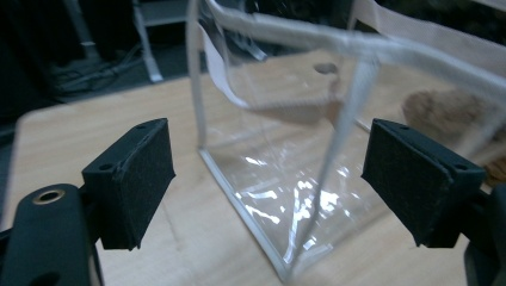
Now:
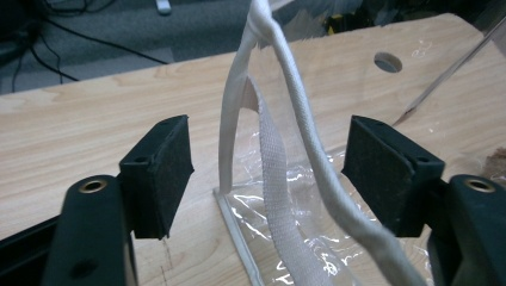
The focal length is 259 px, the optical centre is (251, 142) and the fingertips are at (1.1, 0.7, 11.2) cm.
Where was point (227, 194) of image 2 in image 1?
[207, 150]
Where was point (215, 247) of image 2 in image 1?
[199, 181]
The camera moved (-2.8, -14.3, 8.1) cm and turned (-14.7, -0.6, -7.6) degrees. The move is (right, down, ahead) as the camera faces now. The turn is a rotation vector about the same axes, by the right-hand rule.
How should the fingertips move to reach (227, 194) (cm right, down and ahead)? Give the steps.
In image 1: (207, 150)
Lens distortion: small
Corrected for the turn = (207, 150) rotated by (14.7, 0.6, 7.6) degrees = (212, 77)
Parallax in y = 77 - 194 = -117 px
Pixels from centre = 77 - 142 = -65 px
Depth = (focal length * move down - pixels from centre * move ahead) / parallax = (259 * (-14.3) - (-65) * 8.1) / (-117) = (-3703.7 - (-526.5)) / (-117) = -3177.2 / (-117) = 27.2 cm
Right of the camera = (x - centre x) * depth / focal length = (227 - 251) * 27.2 / 259 = -2.5 cm
Down from the camera = (y - centre y) * depth / focal length = (194 - 142) * 27.2 / 259 = 5.5 cm
From the fingertips = (right, down, depth) - fingertips = (-2.5, 5.5, 27.2) - (1.1, 0.7, 11.2) = (-3.6, 4.8, 16.0) cm
Between the fingers? no
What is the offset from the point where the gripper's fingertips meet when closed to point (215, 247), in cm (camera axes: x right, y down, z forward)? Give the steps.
In image 1: (199, 181)
Lens distortion: small
Corrected for the turn = (199, 181) rotated by (14.7, 0.6, 7.6) degrees = (202, 107)
Parallax in y = 107 - 247 = -140 px
Pixels from centre = 107 - 142 = -35 px
Depth = (focal length * move down - pixels from centre * move ahead) / parallax = (259 * (-14.3) - (-35) * 8.1) / (-140) = (-3703.7 - (-283.5)) / (-140) = -3420.2 / (-140) = 24.4 cm
Right of the camera = (x - centre x) * depth / focal length = (215 - 251) * 24.4 / 259 = -3.4 cm
Down from the camera = (y - centre y) * depth / focal length = (247 - 142) * 24.4 / 259 = 9.9 cm
From the fingertips = (right, down, depth) - fingertips = (-3.4, 9.9, 24.4) - (1.1, 0.7, 11.2) = (-4.5, 9.2, 13.2) cm
Between the fingers? no
